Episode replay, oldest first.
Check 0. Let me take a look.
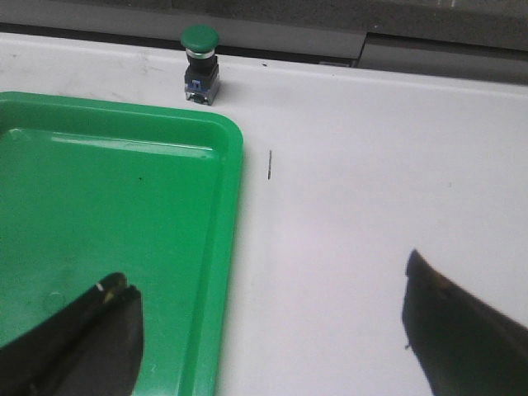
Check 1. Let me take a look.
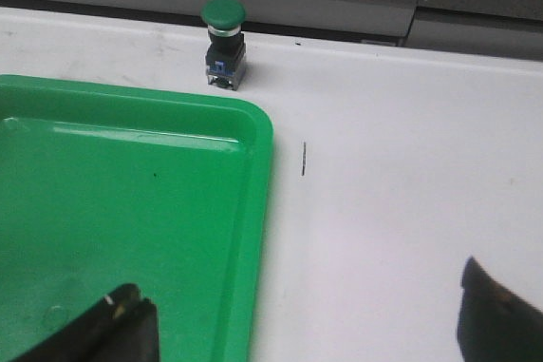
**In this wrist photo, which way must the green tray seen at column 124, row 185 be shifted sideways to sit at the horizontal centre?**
right

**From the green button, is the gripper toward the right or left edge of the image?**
right

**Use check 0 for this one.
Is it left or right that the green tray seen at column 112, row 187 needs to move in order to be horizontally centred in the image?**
right

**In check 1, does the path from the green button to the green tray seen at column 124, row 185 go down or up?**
down

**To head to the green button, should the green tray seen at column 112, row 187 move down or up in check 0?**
up

